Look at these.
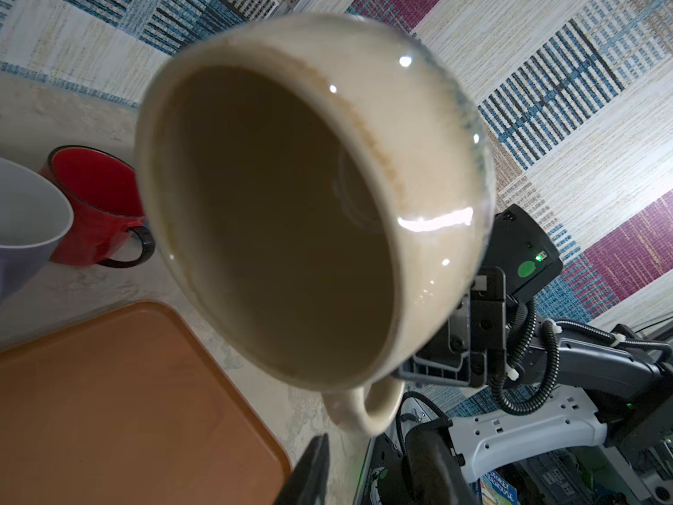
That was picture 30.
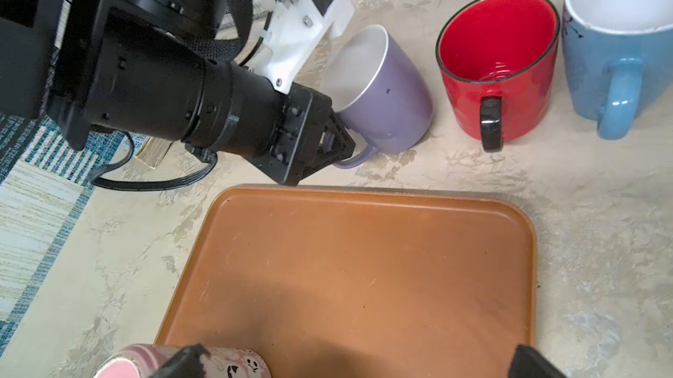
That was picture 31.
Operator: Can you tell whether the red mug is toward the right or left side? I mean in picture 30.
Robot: left
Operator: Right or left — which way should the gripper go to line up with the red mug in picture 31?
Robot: right
